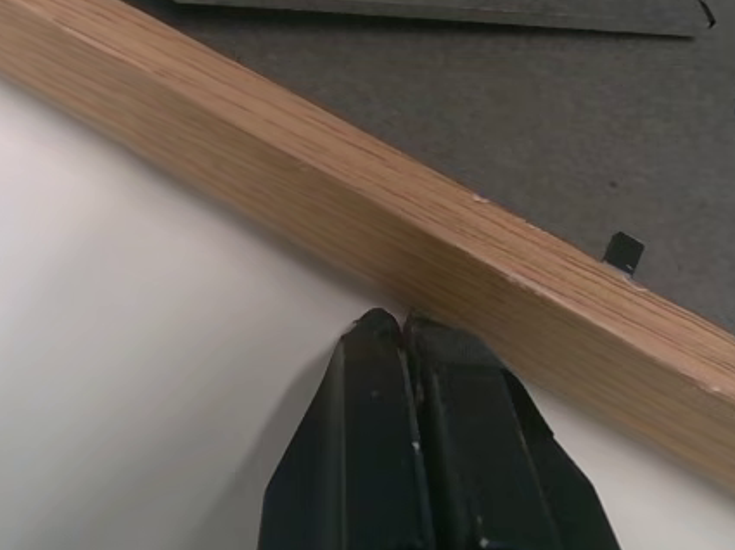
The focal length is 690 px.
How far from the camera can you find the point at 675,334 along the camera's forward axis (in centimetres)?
9.3

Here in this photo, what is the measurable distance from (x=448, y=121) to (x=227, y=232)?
0.038m

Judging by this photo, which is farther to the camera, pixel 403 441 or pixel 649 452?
pixel 649 452

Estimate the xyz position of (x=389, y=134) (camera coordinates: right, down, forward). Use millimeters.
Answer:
(3, -20, 96)

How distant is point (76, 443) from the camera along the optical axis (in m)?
0.092

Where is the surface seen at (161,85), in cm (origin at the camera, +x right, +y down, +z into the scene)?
(-2.8, -2.6, 9.1)

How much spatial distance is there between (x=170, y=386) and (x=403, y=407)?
43 mm

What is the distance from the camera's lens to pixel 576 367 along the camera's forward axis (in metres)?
0.096

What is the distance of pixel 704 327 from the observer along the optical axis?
3.73 inches

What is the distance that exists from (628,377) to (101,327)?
0.076 metres

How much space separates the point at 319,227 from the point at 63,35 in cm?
4.4

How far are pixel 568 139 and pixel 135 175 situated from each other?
0.225 feet

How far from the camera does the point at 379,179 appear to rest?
0.092m

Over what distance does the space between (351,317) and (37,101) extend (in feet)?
0.205

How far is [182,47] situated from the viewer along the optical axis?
0.309 ft

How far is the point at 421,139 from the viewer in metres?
0.098

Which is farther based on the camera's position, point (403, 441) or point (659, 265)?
point (659, 265)

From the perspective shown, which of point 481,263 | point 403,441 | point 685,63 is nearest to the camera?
point 403,441

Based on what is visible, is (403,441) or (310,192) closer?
(403,441)

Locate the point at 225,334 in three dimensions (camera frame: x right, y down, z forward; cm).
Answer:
(-2.1, 0.9, 10.3)

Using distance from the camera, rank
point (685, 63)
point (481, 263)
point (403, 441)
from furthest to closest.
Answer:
1. point (685, 63)
2. point (481, 263)
3. point (403, 441)

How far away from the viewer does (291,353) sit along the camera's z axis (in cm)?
10.3

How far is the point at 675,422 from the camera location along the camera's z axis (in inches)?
3.81
